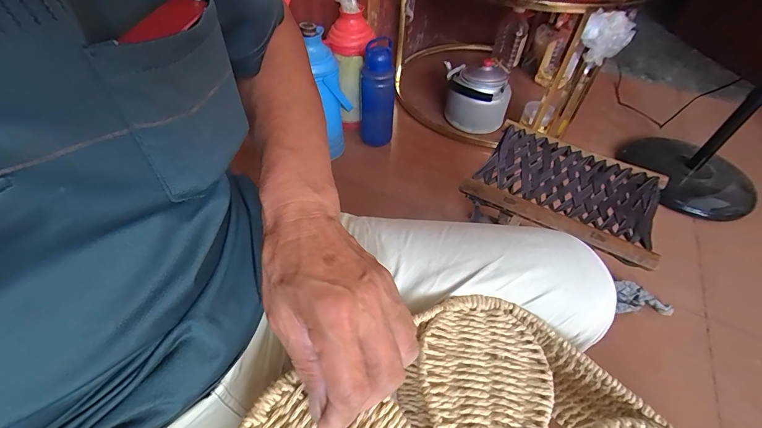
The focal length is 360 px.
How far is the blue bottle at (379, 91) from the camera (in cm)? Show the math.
Edges: (379, 36), (377, 147)
True size ≈ 34.8 cm
Apparent size = √((379 - 377)² + (147 - 36)²) = 111 px
Distance = focal length · true size / apparent size = 360 · 34.8 / 111 = 112.9 cm
